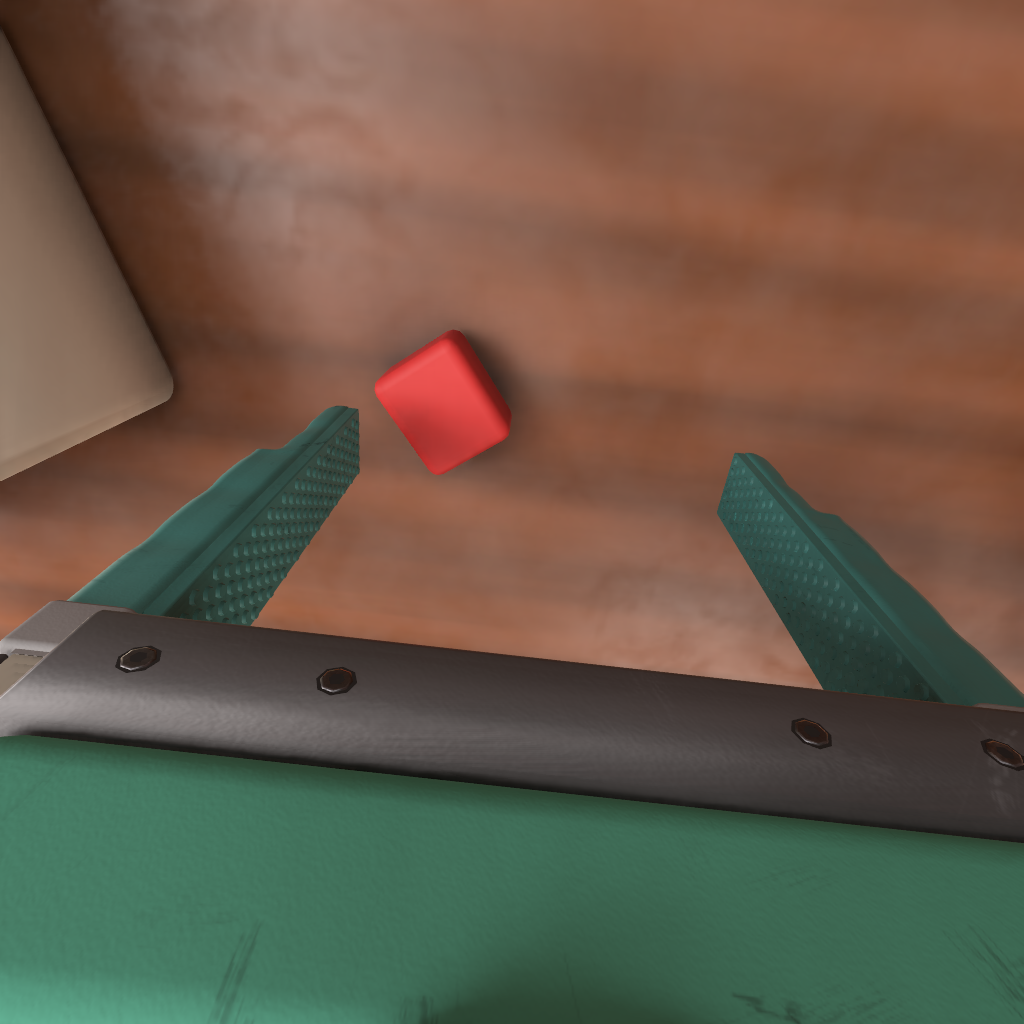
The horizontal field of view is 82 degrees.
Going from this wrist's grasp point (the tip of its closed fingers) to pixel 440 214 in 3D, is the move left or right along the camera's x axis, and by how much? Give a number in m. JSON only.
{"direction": "left", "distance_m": 0.037}

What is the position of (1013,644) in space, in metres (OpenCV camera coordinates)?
(0.250, 0.066, 0.294)

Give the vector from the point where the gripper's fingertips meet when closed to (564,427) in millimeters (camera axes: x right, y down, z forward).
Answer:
(12, -19, 47)

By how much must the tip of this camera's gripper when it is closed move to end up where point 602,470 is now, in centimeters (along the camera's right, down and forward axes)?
(2.9, -0.1, 5.5)

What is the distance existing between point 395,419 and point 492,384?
4.2 cm

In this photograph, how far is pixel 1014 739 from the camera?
0.247ft

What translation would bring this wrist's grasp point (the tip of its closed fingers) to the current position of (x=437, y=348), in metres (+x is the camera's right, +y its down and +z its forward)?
(-0.038, -0.042, 0.008)

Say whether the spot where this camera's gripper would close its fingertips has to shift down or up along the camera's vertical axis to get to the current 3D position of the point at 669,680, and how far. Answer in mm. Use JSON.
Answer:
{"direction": "down", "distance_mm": 40}

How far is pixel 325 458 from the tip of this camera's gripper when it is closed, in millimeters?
75

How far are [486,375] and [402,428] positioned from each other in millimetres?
40

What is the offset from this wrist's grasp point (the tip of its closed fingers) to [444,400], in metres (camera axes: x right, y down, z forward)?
(-0.036, -0.024, 0.015)

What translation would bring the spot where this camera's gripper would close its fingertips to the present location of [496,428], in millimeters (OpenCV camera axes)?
(-17, -15, 19)

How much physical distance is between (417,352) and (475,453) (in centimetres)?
4.4

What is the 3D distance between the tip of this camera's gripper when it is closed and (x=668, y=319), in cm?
8.2

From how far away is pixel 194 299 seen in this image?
0.237m

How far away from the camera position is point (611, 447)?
0.843ft

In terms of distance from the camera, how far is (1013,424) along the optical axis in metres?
0.245

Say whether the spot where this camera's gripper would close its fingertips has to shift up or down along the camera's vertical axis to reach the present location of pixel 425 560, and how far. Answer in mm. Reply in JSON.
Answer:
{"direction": "down", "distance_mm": 41}

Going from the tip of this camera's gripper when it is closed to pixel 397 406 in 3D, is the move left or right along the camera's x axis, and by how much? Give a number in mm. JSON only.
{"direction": "left", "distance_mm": 54}

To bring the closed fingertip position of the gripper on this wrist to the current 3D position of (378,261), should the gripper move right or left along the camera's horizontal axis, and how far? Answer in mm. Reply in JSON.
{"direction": "left", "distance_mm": 62}
